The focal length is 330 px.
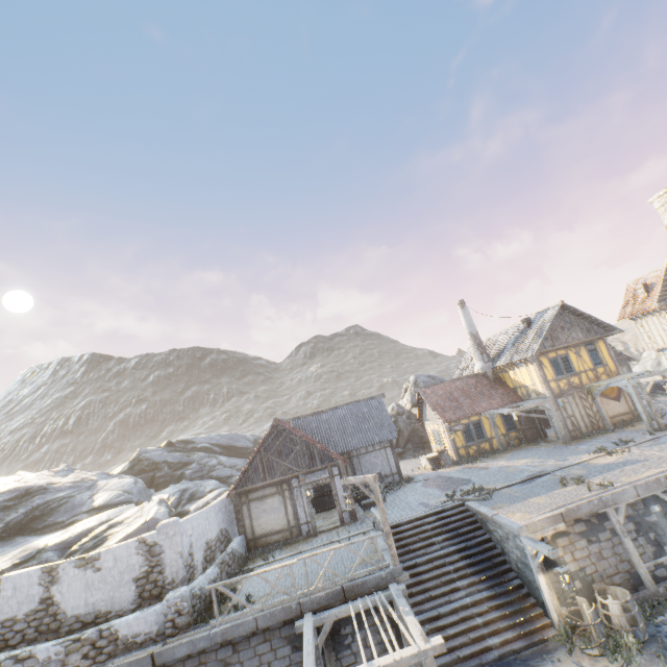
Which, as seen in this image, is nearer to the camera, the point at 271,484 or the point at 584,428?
the point at 271,484

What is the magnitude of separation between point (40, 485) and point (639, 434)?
3789cm

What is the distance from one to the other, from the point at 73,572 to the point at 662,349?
129 ft

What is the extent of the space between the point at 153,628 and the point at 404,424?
2567cm

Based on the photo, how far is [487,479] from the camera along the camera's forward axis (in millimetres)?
18234

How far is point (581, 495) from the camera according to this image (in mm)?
13148

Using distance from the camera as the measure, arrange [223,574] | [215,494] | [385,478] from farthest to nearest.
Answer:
1. [215,494]
2. [385,478]
3. [223,574]

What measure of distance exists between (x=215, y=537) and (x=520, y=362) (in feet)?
71.4

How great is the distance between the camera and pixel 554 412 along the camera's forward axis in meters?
22.1

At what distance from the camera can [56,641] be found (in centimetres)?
1039

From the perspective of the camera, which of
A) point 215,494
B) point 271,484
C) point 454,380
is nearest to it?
point 271,484

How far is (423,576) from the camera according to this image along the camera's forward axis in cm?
1309

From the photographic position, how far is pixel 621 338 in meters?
79.8

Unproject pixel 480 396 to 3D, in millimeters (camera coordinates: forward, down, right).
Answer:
(25766, 4871, 11393)

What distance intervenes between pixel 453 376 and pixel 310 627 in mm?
28421

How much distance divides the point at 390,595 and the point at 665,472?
11865mm

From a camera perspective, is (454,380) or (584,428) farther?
(454,380)

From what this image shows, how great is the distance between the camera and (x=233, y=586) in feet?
43.5

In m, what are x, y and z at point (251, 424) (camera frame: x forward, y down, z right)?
(79.44, 21.72, -19.49)

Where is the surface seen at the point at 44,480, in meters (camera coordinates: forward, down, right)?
(23.72, 10.49, -20.57)

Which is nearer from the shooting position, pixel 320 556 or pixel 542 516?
pixel 542 516

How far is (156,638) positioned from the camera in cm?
1050

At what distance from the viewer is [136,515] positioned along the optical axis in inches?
692
